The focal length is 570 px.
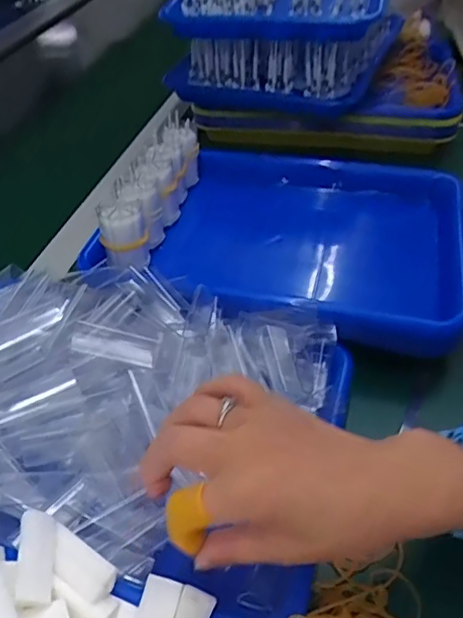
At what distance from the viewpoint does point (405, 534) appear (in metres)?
0.276

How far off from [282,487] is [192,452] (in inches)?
1.88

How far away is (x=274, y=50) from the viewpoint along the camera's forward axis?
720 millimetres

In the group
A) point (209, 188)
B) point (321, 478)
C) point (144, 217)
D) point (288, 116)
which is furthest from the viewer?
point (288, 116)

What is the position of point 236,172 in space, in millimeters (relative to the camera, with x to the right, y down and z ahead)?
(4, -152, 665)

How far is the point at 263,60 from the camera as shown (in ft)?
2.432

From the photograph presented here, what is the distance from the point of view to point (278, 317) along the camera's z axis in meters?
0.454

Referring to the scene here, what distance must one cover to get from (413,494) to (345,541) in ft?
0.132

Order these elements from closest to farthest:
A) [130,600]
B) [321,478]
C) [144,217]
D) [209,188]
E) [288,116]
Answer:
[321,478] < [130,600] < [144,217] < [209,188] < [288,116]

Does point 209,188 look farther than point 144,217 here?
Yes

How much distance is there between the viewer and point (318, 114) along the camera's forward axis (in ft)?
2.432

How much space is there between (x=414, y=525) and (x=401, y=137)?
2.046 ft

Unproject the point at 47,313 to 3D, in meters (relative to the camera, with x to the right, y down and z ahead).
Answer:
(-0.140, 0.003, 0.425)

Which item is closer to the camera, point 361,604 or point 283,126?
point 361,604

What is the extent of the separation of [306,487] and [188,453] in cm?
6.0

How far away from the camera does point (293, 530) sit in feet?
0.879

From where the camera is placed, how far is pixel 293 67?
0.738 metres

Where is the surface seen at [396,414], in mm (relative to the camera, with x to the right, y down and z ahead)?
(135, 87, 471)

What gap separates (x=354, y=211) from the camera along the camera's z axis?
67.1 cm

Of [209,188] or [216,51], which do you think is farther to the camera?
[216,51]

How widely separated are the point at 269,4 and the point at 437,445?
1.942 feet

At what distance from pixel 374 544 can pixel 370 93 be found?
28.12 inches

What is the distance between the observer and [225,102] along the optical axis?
29.79 inches
